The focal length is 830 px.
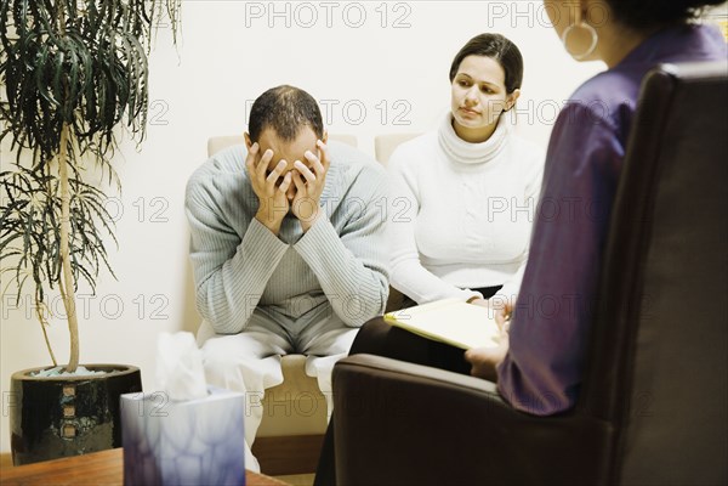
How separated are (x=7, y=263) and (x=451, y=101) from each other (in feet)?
4.47

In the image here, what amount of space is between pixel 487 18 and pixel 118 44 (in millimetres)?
1175

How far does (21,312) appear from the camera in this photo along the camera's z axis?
95.0 inches

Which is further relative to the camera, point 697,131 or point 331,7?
point 331,7

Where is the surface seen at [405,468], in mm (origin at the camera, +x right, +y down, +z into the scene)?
(51, 276, 1017)

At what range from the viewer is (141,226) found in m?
2.50

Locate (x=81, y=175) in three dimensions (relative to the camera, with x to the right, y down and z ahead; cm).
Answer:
(-83, -20, 243)

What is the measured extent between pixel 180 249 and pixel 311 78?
0.67 metres

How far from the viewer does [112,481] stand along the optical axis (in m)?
1.05

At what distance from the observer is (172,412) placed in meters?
0.91

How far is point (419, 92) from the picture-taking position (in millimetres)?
2672

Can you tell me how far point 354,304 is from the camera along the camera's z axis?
202 centimetres

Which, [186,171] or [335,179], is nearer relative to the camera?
[335,179]

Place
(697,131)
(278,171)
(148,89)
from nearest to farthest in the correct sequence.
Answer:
1. (697,131)
2. (278,171)
3. (148,89)

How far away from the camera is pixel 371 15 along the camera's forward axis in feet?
8.63

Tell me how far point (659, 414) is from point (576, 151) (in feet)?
0.95

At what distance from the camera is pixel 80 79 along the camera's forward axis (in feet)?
6.84

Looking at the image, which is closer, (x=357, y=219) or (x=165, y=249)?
(x=357, y=219)

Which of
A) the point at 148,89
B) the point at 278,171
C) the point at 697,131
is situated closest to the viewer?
the point at 697,131

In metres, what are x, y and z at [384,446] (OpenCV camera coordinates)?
(0.02, 0.25, 1.03)

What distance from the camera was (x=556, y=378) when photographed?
0.89 meters

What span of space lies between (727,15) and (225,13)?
5.39 feet

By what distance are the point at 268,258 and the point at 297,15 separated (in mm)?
970
